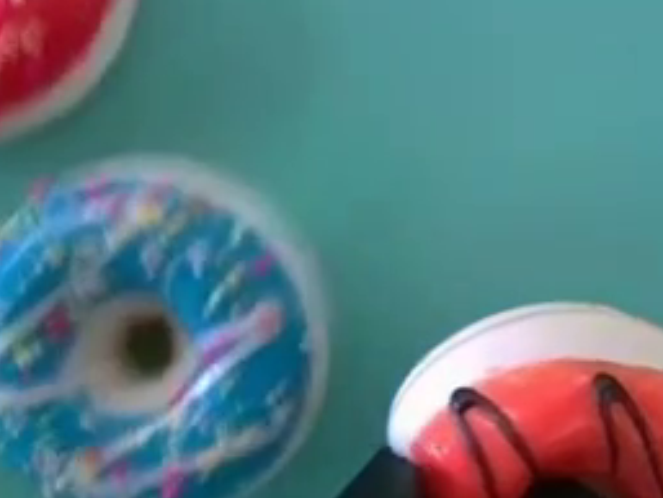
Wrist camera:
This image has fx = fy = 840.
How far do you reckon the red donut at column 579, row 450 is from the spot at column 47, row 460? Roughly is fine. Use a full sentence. The Euclidean distance from the red donut at column 579, row 450 to the spot at column 47, row 460 measures 3 inches.
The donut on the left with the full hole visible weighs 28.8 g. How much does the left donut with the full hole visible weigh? It weighs 28.8 g.
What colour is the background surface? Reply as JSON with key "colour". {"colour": "teal"}
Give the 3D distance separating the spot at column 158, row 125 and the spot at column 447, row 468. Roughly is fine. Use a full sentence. The actual distance between the spot at column 158, row 125 and the spot at column 447, row 468 is close to 3 inches.
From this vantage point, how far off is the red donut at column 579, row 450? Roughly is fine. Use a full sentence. The red donut at column 579, row 450 sits 4 inches from the camera.
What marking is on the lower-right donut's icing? Dark, looping drizzle lines
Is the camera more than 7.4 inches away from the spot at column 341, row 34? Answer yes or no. no
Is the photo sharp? No, the photo is somewhat blurry, especially on the left.
